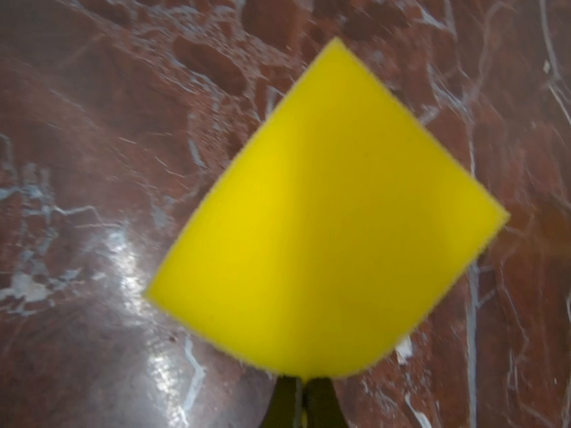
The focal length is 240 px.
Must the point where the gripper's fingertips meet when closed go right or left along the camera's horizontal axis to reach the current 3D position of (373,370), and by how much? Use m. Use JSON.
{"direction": "right", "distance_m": 0.045}

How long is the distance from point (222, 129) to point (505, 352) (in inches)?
8.84

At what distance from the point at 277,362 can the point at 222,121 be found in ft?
0.353

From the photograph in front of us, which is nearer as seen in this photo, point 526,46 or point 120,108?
point 120,108

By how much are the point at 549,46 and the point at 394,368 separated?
248 mm

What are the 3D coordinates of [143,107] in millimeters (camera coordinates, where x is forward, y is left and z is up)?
(122, 68, 48)

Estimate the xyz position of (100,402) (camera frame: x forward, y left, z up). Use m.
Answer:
(0.116, 0.082, -0.079)

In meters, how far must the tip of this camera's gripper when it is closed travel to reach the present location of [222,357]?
0.051

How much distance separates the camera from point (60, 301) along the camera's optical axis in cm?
11.5

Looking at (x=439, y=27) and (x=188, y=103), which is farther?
(x=439, y=27)

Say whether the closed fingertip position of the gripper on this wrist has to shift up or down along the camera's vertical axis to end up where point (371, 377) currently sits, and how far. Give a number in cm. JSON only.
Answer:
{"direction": "down", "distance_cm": 3.8}

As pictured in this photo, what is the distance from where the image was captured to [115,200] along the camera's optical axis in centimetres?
11.9

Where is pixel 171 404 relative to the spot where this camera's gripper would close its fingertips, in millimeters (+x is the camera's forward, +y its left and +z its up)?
(26, 61, -34)

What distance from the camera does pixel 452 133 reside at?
14.9 cm

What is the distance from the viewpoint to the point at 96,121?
0.389 feet

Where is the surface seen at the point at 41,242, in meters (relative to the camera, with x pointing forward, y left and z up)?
(0.114, 0.106, -0.012)

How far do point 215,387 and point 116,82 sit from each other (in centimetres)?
14.6

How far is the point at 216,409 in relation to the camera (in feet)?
0.403

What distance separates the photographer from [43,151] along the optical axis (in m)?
0.115

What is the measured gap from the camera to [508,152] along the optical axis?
0.157 m

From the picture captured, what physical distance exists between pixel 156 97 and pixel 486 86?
0.207 meters

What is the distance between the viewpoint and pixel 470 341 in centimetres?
14.8

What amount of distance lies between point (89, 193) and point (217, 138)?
2.43 inches

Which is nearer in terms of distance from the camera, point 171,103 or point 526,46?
point 171,103

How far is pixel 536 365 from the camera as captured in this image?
0.156 meters
